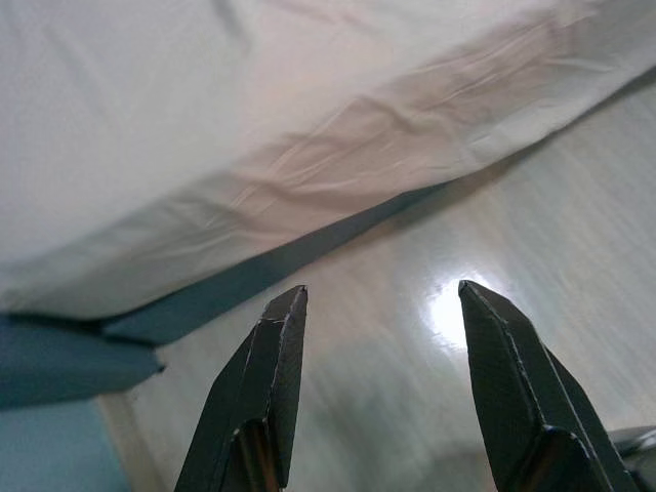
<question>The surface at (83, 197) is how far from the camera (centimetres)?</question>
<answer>I'd say 39.2 cm.</answer>
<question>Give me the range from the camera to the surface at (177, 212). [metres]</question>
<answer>Its depth is about 0.405 m.</answer>
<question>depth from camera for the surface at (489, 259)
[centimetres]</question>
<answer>Maybe 72.6 cm.</answer>
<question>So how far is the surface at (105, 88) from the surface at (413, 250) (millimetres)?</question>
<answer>Roughly 518 mm in a straight line.</answer>
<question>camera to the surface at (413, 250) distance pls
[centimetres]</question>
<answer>74.3 cm or so.</answer>
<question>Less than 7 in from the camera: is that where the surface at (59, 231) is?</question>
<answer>no</answer>
